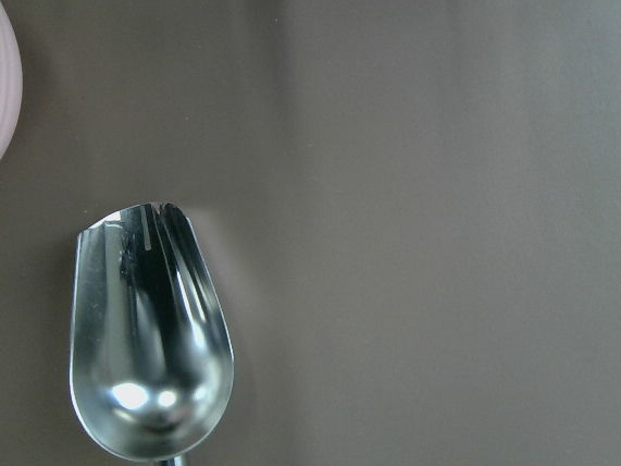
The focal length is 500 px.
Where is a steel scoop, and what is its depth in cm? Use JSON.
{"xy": [148, 339], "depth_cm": 30.0}
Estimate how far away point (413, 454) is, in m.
0.327
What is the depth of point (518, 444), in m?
0.326
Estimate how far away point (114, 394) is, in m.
0.297
